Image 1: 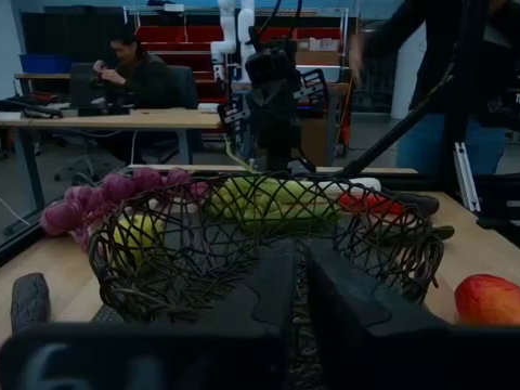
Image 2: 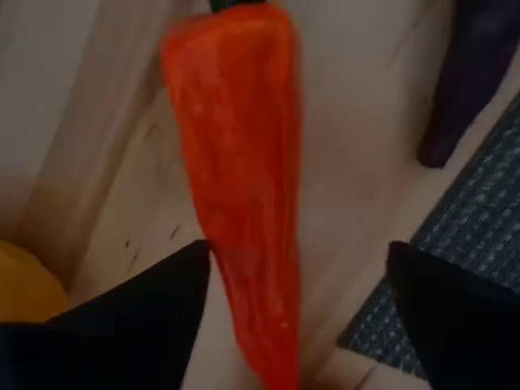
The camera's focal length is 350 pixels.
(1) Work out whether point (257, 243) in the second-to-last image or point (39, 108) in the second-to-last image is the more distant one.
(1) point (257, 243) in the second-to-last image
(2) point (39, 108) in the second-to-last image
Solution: (2) point (39, 108) in the second-to-last image
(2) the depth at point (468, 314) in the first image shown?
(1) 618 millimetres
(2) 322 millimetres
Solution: (2) 322 millimetres
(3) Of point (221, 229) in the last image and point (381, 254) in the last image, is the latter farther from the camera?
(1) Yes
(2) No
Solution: (1) Yes
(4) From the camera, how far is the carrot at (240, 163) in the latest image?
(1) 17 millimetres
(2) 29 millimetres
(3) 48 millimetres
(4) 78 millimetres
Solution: (4) 78 millimetres
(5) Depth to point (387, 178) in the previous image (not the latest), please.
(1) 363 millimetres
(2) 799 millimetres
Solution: (2) 799 millimetres
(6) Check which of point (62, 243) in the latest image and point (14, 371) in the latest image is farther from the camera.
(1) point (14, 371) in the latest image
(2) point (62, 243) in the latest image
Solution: (2) point (62, 243) in the latest image
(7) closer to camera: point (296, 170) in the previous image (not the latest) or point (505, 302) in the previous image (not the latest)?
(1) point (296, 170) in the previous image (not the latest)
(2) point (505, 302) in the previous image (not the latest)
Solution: (2) point (505, 302) in the previous image (not the latest)
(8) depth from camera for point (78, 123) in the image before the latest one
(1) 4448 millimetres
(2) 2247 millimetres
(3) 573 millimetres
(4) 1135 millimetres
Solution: (2) 2247 millimetres
